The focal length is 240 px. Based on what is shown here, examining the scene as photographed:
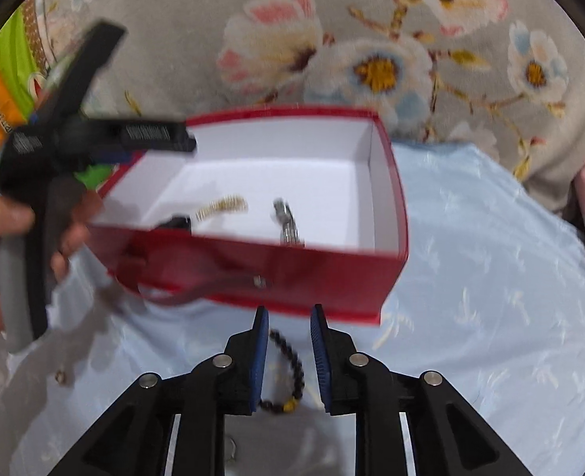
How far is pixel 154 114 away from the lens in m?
0.408

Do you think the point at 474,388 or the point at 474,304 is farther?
the point at 474,304

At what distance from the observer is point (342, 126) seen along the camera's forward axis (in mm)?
310

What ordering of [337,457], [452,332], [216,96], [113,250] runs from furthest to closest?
[216,96], [113,250], [452,332], [337,457]

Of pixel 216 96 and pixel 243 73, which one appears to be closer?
pixel 243 73

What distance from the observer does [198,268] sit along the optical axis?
186 millimetres

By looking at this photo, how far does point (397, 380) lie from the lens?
6.5 cm

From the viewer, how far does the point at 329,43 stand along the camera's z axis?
0.283 m

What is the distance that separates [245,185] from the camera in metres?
0.336

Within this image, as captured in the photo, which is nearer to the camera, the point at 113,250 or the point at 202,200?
the point at 113,250

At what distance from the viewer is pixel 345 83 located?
333mm

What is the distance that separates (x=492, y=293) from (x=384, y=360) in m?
0.160

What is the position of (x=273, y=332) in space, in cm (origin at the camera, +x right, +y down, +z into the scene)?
(-1.6, 7.9, 19.4)

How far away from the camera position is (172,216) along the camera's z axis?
288 millimetres

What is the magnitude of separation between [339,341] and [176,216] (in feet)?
0.880

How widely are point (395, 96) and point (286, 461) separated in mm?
471

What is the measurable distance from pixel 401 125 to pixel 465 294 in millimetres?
305

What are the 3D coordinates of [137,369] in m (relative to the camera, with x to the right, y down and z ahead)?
(-0.138, 0.114, 0.163)

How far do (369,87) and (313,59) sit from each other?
0.321 feet

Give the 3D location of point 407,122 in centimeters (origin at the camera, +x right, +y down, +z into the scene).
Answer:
(20.2, -20.6, 36.5)

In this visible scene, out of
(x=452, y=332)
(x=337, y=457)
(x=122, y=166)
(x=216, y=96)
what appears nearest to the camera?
(x=337, y=457)

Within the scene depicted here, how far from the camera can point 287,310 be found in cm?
20.8

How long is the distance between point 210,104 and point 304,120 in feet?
0.678
